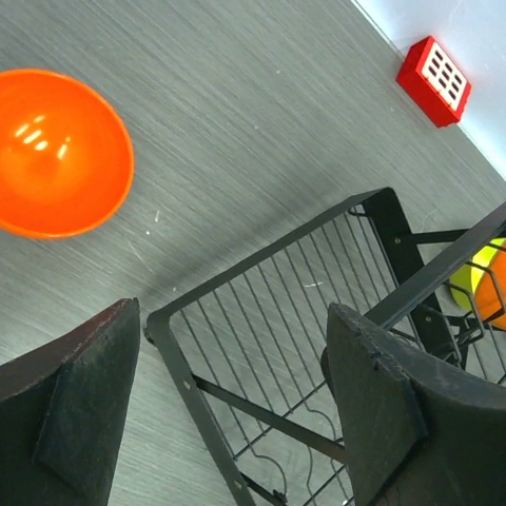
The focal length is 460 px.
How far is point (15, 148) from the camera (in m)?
0.32
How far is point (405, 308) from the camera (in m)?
0.21
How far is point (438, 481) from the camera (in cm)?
6.7
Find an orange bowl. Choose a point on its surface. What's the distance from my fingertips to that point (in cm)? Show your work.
Where the fingertips would meet: at (231, 310), depth ≈ 14.9 cm
Orange bowl: at (36, 141), depth ≈ 32.7 cm
Forward = object depth - fingertip depth = 32.7 - 14.9 = 17.8 cm
Right of the fingertips ≈ -14.4 cm
Down from the fingertips ≈ -10.0 cm
Distance = sqrt(forward^2 + right^2 + down^2) = sqrt(17.8^2 + (-14.4)^2 + (-10.0)^2) = 25.0 cm
